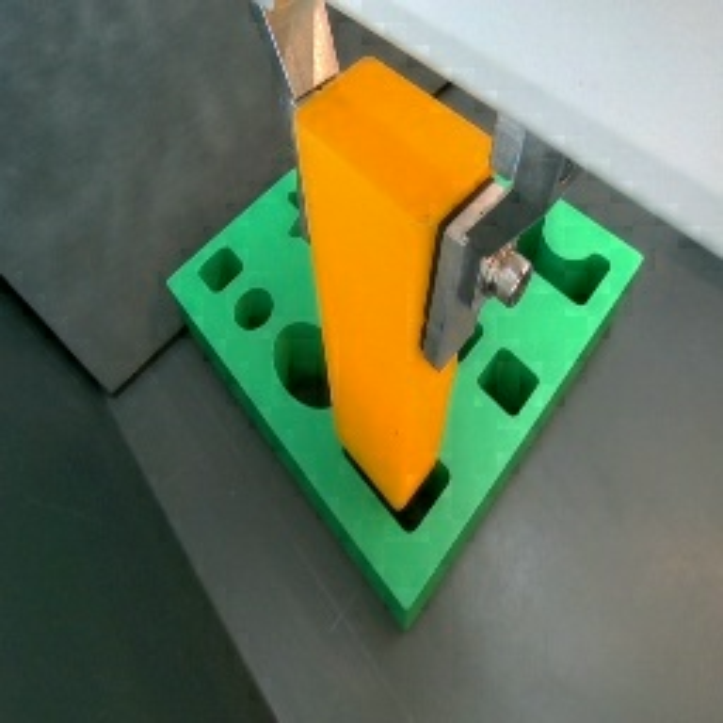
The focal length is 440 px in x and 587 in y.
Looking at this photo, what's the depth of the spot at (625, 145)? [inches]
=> 2.5 inches.
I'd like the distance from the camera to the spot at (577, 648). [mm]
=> 240 millimetres.
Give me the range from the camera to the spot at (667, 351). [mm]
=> 312 millimetres.
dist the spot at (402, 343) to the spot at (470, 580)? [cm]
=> 16.4 centimetres.
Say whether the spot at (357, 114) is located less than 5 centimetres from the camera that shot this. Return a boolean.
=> False
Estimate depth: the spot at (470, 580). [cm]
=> 25.9 centimetres.
